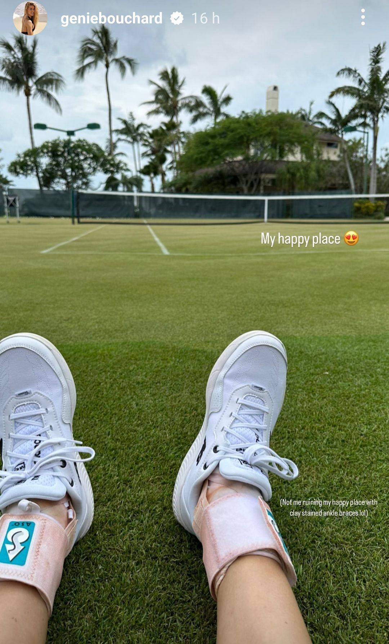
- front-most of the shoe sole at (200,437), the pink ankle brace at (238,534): The pink ankle brace
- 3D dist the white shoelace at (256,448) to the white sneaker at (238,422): 3 inches
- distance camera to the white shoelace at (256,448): 23 inches
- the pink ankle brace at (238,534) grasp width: 4 inches
